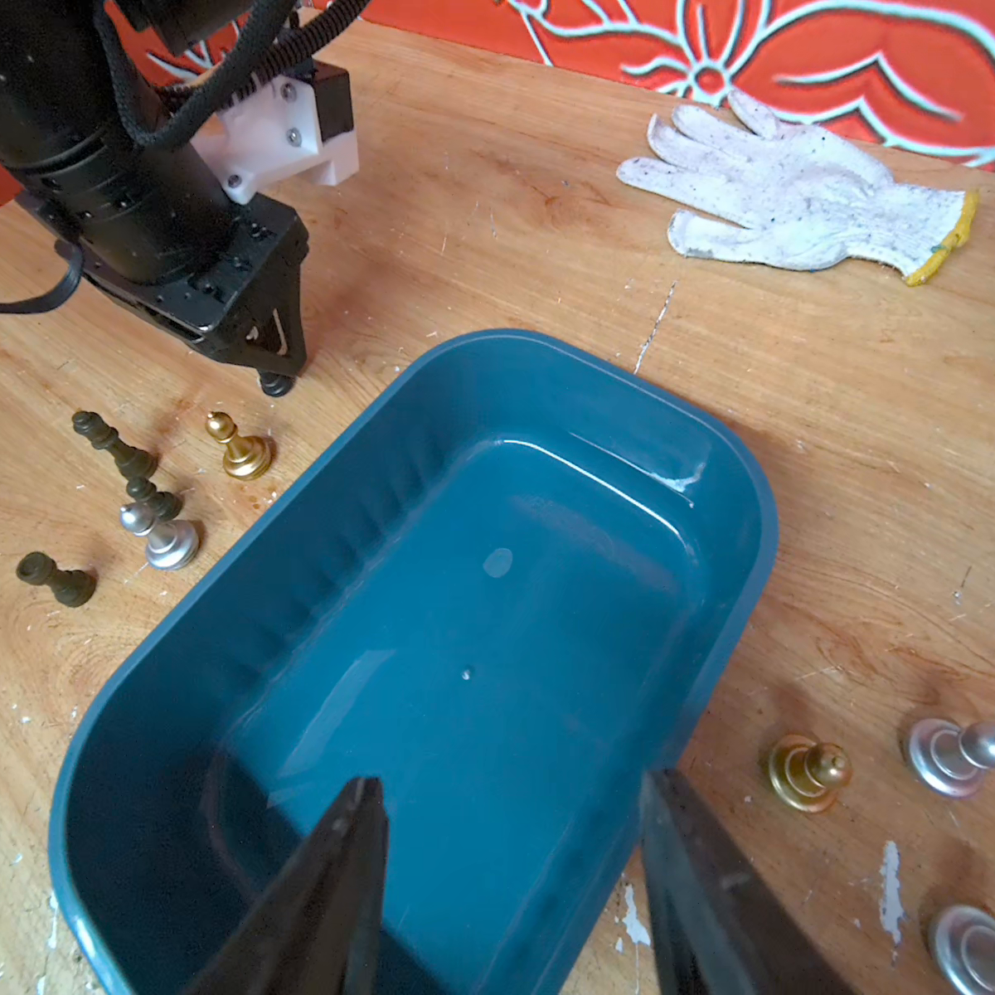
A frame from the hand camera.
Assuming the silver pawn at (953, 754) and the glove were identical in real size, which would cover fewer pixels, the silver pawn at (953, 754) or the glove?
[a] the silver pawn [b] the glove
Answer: [b]
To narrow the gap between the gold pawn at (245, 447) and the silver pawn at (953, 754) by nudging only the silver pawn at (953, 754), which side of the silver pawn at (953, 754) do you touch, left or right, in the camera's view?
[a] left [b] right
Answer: [b]
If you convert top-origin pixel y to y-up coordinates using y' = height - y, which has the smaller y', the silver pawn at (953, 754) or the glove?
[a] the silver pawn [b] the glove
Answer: [a]
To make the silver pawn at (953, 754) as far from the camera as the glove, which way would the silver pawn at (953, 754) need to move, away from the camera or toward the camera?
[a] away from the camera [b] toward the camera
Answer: [a]
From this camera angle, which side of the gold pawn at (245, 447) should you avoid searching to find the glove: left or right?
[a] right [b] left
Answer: [b]
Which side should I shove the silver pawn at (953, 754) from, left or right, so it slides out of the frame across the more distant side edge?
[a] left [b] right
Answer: [b]
